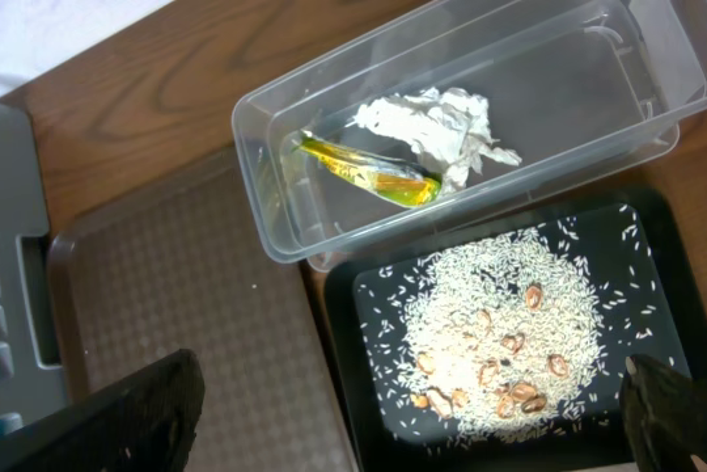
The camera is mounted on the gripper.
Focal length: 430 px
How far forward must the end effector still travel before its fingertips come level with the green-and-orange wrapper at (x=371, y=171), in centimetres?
28.4 centimetres
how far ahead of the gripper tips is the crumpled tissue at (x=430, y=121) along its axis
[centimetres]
28.5 centimetres
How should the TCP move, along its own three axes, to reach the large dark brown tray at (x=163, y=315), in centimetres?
Left by 25.5 centimetres, down by 18.8 centimetres, forward by 29.1 centimetres
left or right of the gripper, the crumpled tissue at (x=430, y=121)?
Right
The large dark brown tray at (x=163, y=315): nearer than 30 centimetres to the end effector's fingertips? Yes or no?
No
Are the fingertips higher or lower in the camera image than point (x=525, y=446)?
Higher
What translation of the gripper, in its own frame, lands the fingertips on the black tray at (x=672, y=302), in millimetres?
Right by 201 millimetres, down by 109 millimetres, forward by 200 millimetres
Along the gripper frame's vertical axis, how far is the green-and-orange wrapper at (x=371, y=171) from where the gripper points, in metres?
Down by 0.031 metres
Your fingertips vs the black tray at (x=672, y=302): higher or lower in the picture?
Lower
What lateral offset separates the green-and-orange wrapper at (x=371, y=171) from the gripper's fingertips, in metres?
Left by 0.032 metres
